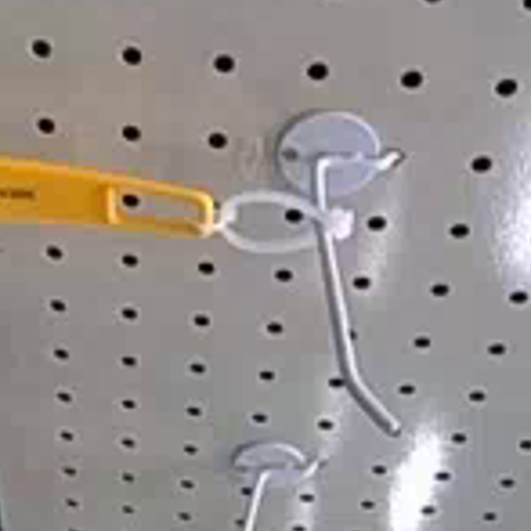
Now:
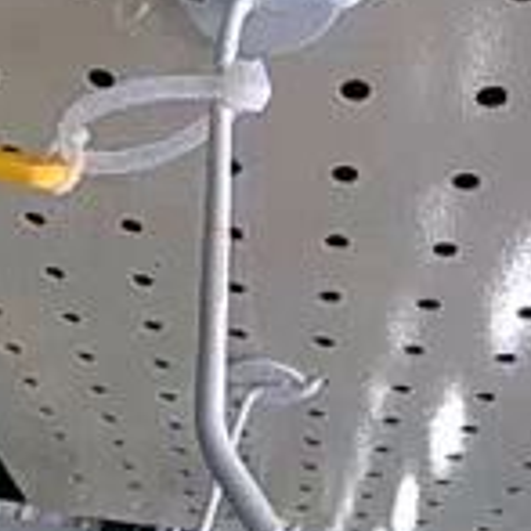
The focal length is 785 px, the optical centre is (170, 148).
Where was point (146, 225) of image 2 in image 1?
[213, 320]
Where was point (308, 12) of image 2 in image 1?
[358, 171]
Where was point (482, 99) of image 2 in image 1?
[453, 232]
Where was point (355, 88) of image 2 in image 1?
[377, 221]
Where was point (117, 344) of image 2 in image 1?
[159, 431]
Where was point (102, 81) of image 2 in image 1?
hidden
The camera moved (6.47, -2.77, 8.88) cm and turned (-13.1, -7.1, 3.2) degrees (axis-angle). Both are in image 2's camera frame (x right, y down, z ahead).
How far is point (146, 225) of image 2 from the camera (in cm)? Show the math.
In image 1: (213, 320)
Lens distortion: small
Corrected for the turn = (213, 320) rotated by (13.1, 7.1, -3.2) degrees = (315, 134)
Disparity in x = 315 - 146 = 169 px
Pixels from centre = 315 - 170 = 145 px
Depth = (focal length * move right - pixels from centre * move ahead) / disparity = (785 * 6.47 - 145 * 8.88) / 169 = (5078.95 - 1287.6) / 169 = 3791.35 / 169 = 22.4 cm
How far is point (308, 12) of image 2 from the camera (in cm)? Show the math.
In image 1: (358, 171)
Lens distortion: small
Corrected for the turn = (358, 171) rotated by (13.1, 7.1, -3.2) degrees = (466, -28)
Disparity in x = 466 - 308 = 158 px
Pixels from centre = 466 - 170 = 296 px
Depth = (focal length * move right - pixels from centre * move ahead) / disparity = (785 * 6.47 - 296 * 8.88) / 158 = (5078.95 - 2628.48) / 158 = 2450.47 / 158 = 15.5 cm
